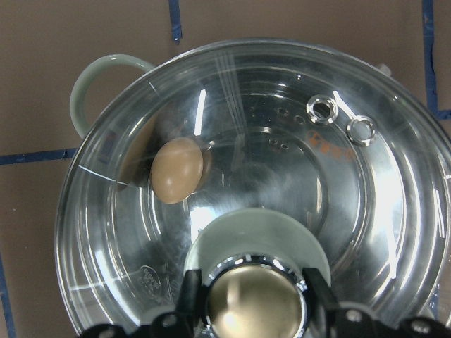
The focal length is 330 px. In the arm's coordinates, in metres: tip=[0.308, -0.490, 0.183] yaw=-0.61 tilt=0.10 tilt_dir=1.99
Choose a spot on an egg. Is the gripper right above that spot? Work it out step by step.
Egg: at (177, 165)
Going straight down, the gripper lands at: (251, 286)
Offset right in the image ≈ -0.062 m
Offset up in the image ≈ 0.056 m
Image right, in the arm's axes = (cos(yaw), sin(yaw)) = (cos(-0.61), sin(-0.61)) = (0.820, -0.573)
Image up, in the arm's axes = (-sin(yaw), cos(yaw)) = (0.573, 0.820)
Move = offset right × image right + offset up × image up = -0.062 × (0.820, -0.573) + 0.056 × (0.573, 0.820) = (-0.019, 0.081) m
New position = tip + move = (0.308, -0.490) + (-0.019, 0.081) = (0.289, -0.409) m
Distance to move = √((-0.019)² + 0.081²) = 0.083 m
Lined up (within 0.02 m)? 0.083 ≥ 0.02, so no
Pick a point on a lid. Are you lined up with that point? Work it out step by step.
Lid: at (313, 167)
Going straight down, the gripper lands at: (251, 286)
Offset right in the image ≈ 0.053 m
Offset up in the image ≈ 0.050 m
Image right, in the arm's axes = (cos(yaw), sin(yaw)) = (cos(-0.61), sin(-0.61)) = (0.820, -0.573)
Image up, in the arm's axes = (-sin(yaw), cos(yaw)) = (0.573, 0.820)
Move = offset right × image right + offset up × image up = 0.053 × (0.820, -0.573) + 0.050 × (0.573, 0.820) = (0.072, 0.011) m
New position = tip + move = (0.308, -0.490) + (0.072, 0.011) = (0.380, -0.479) m
Distance to move = √(0.072² + 0.011²) = 0.073 m
Lined up (within 0.02 m)? 0.073 ≥ 0.02, so no
